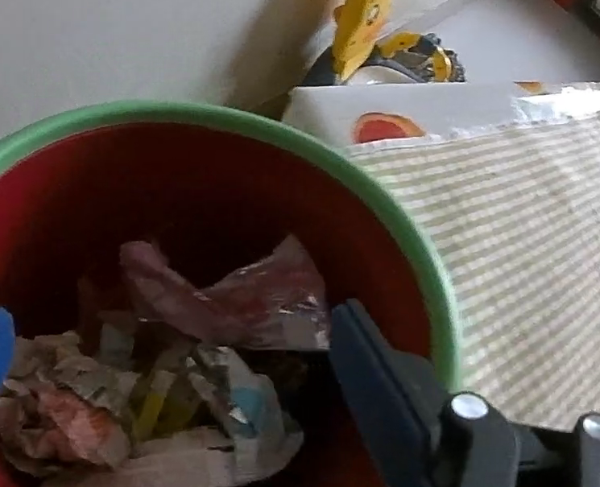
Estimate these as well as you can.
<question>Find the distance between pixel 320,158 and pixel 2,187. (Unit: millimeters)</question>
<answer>~163 millimeters.</answer>
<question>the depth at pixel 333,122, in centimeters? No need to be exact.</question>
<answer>~32 centimeters.</answer>
